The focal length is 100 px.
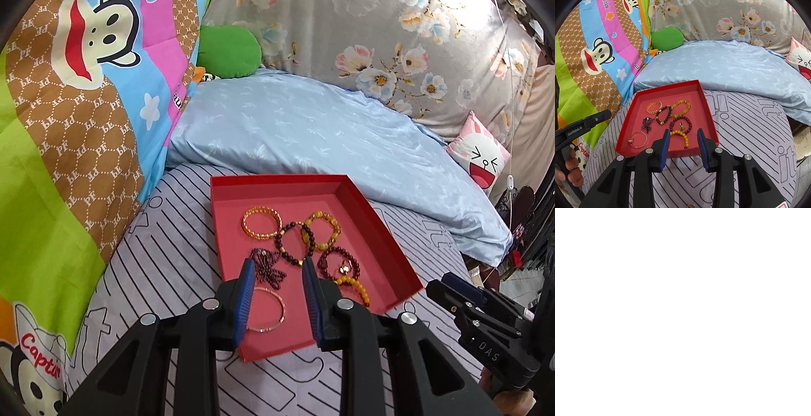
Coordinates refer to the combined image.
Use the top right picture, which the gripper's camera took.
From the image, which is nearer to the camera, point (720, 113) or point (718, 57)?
point (720, 113)

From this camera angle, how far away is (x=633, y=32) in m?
0.451

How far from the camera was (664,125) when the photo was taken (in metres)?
0.278

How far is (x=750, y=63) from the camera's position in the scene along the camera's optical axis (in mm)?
416

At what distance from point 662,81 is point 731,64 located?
0.349 meters

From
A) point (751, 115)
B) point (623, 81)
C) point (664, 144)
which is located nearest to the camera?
point (664, 144)

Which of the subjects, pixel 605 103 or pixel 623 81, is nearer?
pixel 605 103

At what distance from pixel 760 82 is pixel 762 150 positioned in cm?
26.9

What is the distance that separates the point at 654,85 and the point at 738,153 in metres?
0.417

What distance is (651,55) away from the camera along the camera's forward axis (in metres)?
0.697

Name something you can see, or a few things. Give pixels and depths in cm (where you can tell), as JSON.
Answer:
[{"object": "pillow", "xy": [723, 64], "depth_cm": 43.3}, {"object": "bed", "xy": [747, 128], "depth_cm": 22.0}, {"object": "ring", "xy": [682, 127]}, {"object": "tray", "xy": [705, 102], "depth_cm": 25.9}]

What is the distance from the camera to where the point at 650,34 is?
0.726 m

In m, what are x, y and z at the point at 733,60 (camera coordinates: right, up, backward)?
(0.284, 0.271, -0.464)

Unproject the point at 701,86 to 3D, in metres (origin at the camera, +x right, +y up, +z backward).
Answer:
(0.070, 0.078, -0.362)

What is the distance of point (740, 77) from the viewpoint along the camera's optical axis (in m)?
0.338

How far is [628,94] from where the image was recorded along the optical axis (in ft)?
1.486

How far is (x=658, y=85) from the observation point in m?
0.427

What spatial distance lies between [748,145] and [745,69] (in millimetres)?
354
